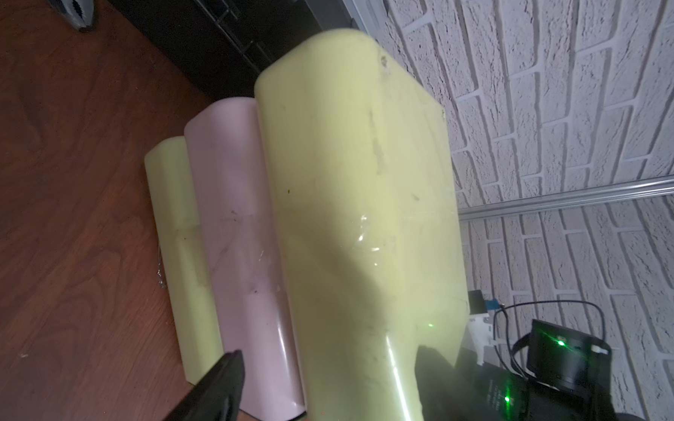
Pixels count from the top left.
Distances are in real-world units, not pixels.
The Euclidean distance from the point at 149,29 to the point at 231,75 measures 8.5 cm.
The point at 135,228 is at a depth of 22.7 cm.
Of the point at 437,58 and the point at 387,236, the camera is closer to the point at 387,236.
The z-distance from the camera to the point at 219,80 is 27.4 cm.
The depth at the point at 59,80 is 20.2 cm.
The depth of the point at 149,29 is 24.8 cm.
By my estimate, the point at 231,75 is 26.3 cm from the camera.
